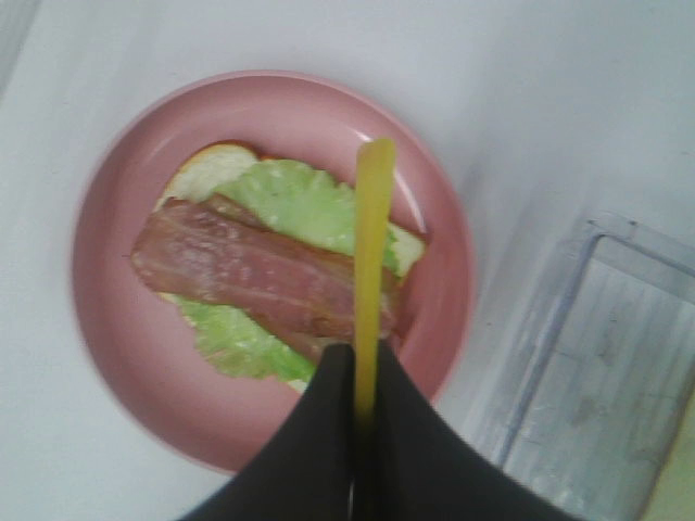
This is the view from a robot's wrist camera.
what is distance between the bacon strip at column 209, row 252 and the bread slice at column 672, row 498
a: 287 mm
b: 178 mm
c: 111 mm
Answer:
a
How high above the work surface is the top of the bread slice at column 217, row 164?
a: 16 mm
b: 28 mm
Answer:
b
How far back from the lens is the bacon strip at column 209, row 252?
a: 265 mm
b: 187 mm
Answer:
a
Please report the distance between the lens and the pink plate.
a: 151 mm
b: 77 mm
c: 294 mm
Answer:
c
